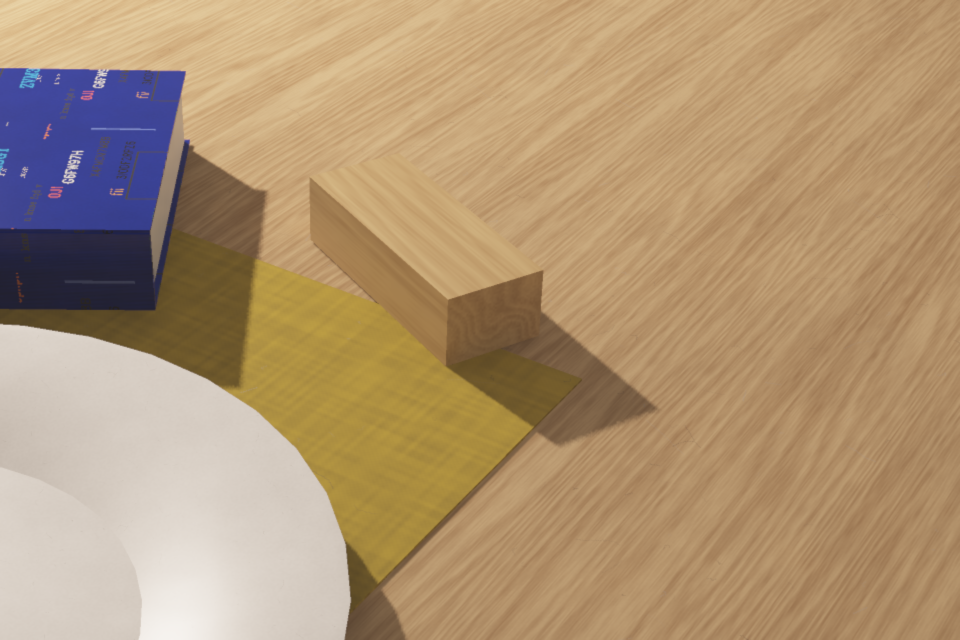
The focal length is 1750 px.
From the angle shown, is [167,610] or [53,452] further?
[53,452]

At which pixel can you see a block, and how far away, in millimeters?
(426, 258), 548 millimeters

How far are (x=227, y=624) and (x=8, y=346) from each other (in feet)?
0.447

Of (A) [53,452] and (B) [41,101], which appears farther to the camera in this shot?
(B) [41,101]

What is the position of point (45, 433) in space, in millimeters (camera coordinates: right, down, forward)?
(-122, 32, 492)

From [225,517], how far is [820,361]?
0.663 feet

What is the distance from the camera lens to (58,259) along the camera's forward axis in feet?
1.805

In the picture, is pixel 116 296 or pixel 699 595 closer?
pixel 699 595

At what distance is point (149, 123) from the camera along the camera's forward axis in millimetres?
608

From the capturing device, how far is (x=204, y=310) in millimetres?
563

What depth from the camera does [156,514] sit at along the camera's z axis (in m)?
0.465

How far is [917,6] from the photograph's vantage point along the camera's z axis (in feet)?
2.623

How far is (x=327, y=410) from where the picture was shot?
0.520 metres

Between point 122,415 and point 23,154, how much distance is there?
133 millimetres

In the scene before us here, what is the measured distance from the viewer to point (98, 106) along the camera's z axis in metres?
0.617

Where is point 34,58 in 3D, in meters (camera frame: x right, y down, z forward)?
(-0.183, -0.107, 0.718)

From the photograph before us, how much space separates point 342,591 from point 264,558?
2.6cm

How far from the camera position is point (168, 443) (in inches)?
19.09
